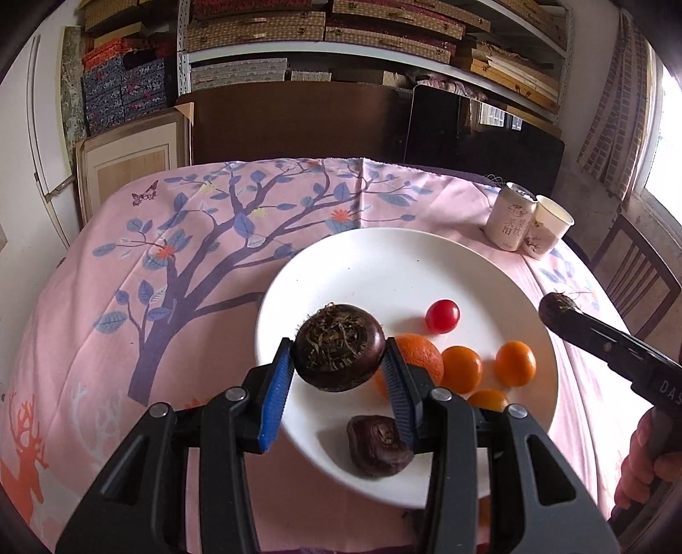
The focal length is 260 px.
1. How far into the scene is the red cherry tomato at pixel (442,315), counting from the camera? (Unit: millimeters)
Approx. 199 mm
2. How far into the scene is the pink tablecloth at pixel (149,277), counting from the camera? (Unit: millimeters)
Approx. 231 mm
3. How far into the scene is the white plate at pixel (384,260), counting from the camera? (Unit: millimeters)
Approx. 264 mm
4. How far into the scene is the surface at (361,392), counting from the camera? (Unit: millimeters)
Approx. 171 mm
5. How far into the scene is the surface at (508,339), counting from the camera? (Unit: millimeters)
Approx. 210 mm
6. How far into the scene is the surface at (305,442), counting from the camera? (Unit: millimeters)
Approx. 119 mm
